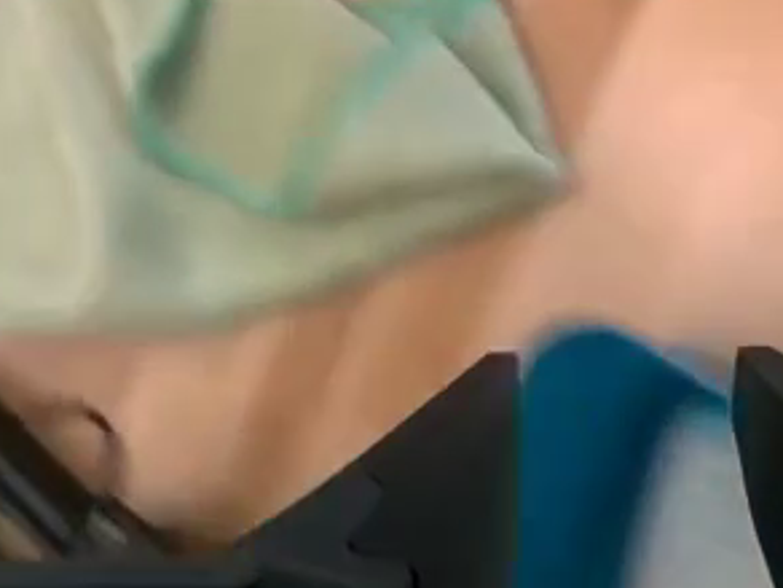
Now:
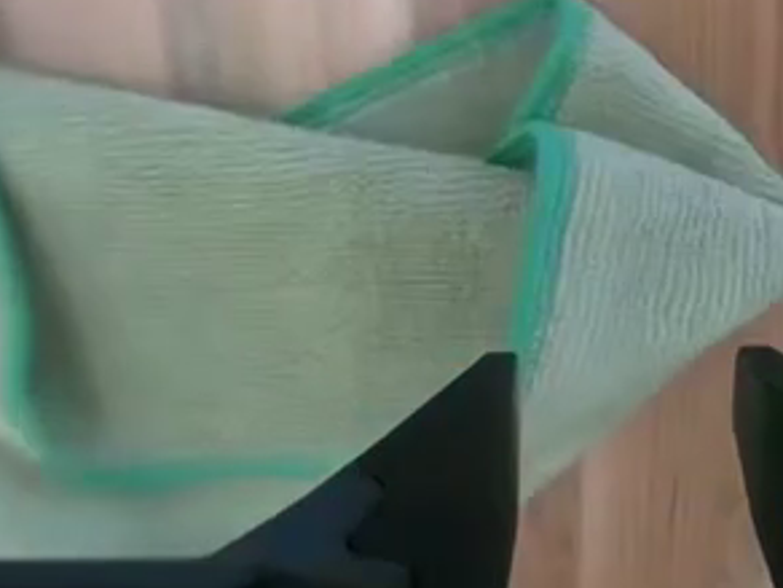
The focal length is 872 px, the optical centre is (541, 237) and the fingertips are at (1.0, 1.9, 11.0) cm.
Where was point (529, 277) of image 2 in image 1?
[363, 89]
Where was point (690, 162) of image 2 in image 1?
[496, 95]
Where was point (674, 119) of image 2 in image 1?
[506, 74]
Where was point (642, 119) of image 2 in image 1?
[488, 64]
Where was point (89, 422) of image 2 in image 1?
[171, 108]
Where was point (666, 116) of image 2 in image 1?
[502, 71]
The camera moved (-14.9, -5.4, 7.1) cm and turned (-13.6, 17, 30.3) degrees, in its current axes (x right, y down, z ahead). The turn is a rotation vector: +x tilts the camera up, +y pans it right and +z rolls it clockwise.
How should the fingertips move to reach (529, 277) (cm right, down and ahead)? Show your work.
Same point in image 1: (363, 89)
Lens distortion: small
Without the rotation = (363, 89) rotated by (13.6, -17, -30.3) degrees = (-67, 49)
Disparity in x = -67 − 529 = -596 px
Pixels from centre = -67 − 541 = -608 px
Depth = (focal length × move right − pixels from centre × move ahead) ÷ disparity = (872 × (-14.9) − (-608) × 7.1) ÷ (-596) = (-12992.8 − (-4316.8)) ÷ (-596) = -8676 ÷ (-596) = 14.6 cm
Right of the camera = (x − centre x) × depth ÷ focal length = (529 − 541) × 14.6 ÷ 872 = -0.2 cm
Down from the camera = (y − centre y) × depth ÷ focal length = (277 − 237) × 14.6 ÷ 872 = 0.7 cm
From the fingertips = (right, down, depth) − fingertips = (-0.2, 0.7, 14.6) − (1.0, 1.9, 11.0) = (-1.2, -1.2, 3.6) cm
Between the fingers? no
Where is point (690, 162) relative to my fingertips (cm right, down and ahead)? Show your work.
Same point in image 1: (496, 95)
Lens distortion: small
Without the rotation = (496, 95) rotated by (13.6, -17, -30.3) degrees = (87, -18)
Disparity in x = 87 − 690 = -603 px
Pixels from centre = 87 − 541 = -454 px
Depth = (focal length × move right − pixels from centre × move ahead) ÷ disparity = (872 × (-14.9) − (-454) × 7.1) ÷ (-603) = (-12992.8 − (-3223.4)) ÷ (-603) = -9769.4 ÷ (-603) = 16.2 cm
Right of the camera = (x − centre x) × depth ÷ focal length = (690 − 541) × 16.2 ÷ 872 = 2.8 cm
Down from the camera = (y − centre y) × depth ÷ focal length = (162 − 237) × 16.2 ÷ 872 = -1.4 cm
From the fingertips = (right, down, depth) − fingertips = (2.8, -1.4, 16.2) − (1.0, 1.9, 11.0) = (1.8, -3.3, 5.2) cm
Between the fingers? no
